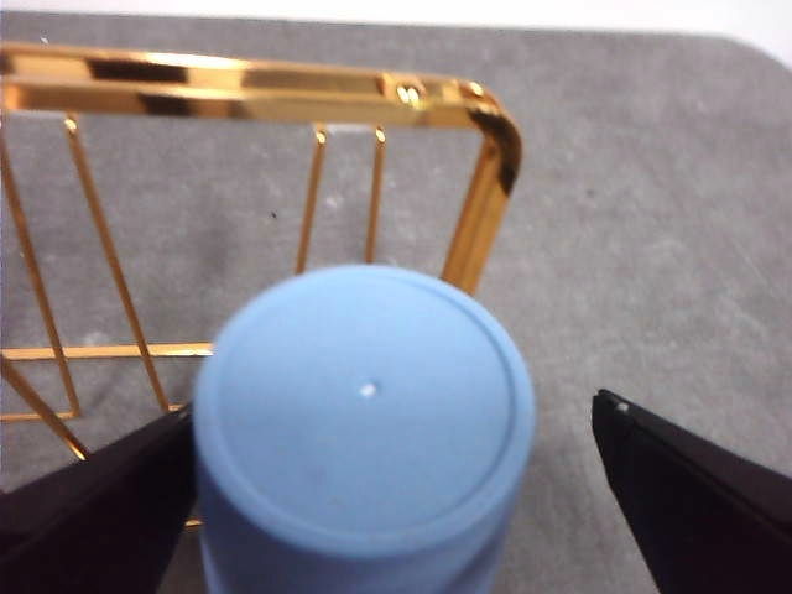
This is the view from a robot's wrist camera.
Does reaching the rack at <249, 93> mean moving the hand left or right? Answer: left
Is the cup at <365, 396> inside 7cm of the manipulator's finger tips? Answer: yes
